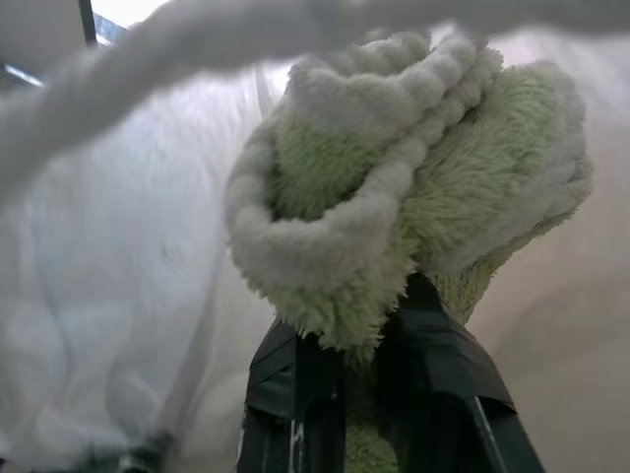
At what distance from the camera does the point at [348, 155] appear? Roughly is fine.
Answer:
Approx. 6cm.
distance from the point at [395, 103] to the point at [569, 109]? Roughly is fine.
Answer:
Approx. 4cm.
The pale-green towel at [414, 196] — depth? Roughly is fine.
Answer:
Approx. 7cm.
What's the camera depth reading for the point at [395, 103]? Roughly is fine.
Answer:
Approx. 6cm.
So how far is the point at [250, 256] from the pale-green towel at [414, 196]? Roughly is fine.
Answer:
Approx. 3cm.
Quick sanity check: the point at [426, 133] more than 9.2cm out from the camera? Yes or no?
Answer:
No.
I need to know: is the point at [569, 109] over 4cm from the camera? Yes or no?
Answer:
Yes.
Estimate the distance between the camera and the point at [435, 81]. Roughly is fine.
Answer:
Approx. 7cm.
